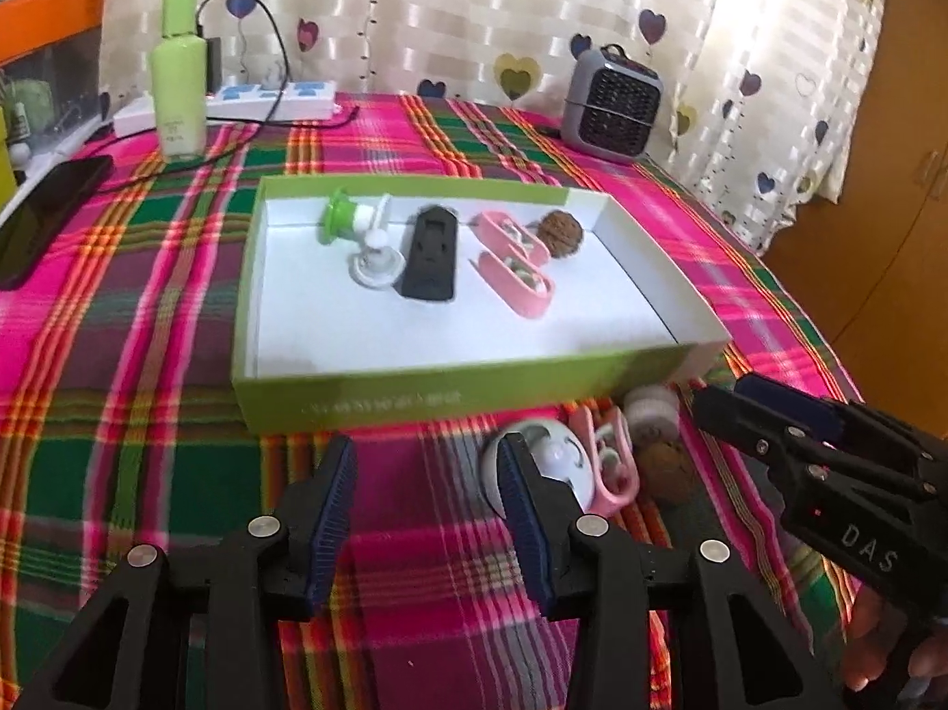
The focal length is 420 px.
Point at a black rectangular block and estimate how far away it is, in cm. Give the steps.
Location: (430, 257)
Edge pixels: (408, 252), (455, 254)
Span in the image = √((455 − 408)² + (254 − 252)²) = 47 px
Real span ≈ 2.4 cm
Depth = focal length × real span / span in the image = 420 × 2.4 / 47 = 21.4 cm
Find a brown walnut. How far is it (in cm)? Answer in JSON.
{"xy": [560, 229], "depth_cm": 24.8}
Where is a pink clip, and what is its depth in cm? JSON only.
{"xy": [608, 462], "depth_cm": 15.0}
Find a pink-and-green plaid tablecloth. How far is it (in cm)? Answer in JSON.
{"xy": [105, 421], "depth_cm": 13.8}
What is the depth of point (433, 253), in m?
0.210
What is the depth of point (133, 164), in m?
0.285
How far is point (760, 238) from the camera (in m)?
0.752
